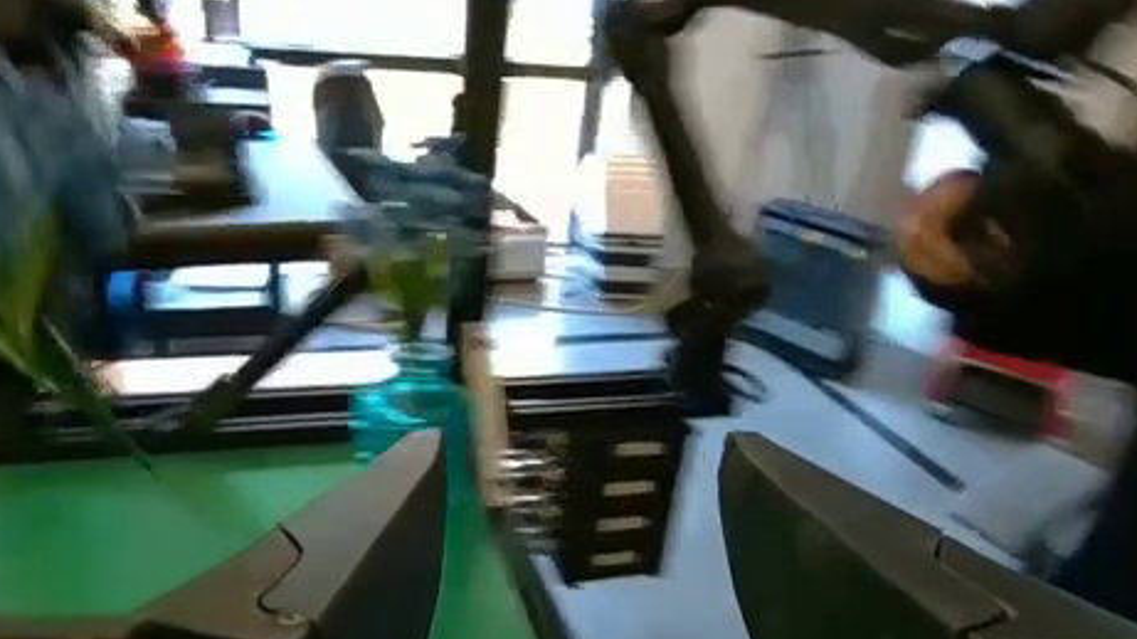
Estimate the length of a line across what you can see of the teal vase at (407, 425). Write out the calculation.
Real size ~ 8.3 cm
Opposite edges: (354, 431), (466, 419)
Apparent size = sqrt((466 - 354)**2 + (431 - 419)**2) = 113 px
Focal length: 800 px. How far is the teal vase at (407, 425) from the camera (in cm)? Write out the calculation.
Depth = focal length * real size / apparent size = 800 * 8.3 / 113 = 58.8 cm
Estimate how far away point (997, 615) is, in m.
0.061
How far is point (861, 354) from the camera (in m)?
3.025
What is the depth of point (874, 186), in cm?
339.4
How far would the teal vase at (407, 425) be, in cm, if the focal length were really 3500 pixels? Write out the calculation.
Depth = focal length * real size / apparent size = 3500 * 8.3 / 113 = 257.1 cm
